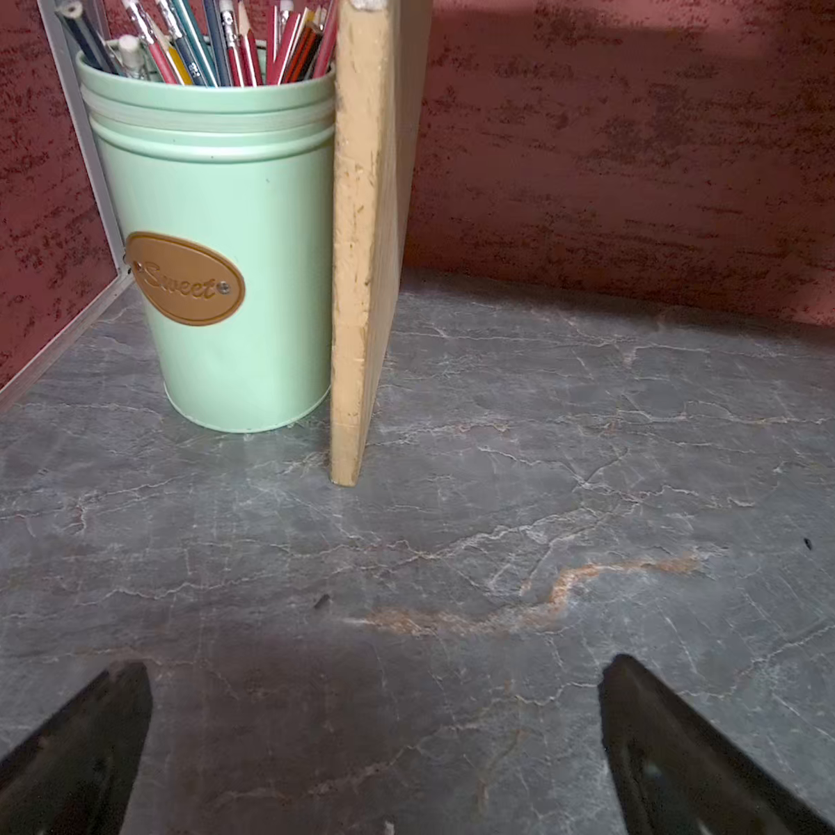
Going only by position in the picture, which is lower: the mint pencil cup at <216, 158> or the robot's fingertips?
The robot's fingertips are lower in the picture.

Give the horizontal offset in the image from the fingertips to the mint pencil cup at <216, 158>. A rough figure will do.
I'd say 2 in left.

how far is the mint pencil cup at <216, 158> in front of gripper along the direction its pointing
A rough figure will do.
About 5 in.

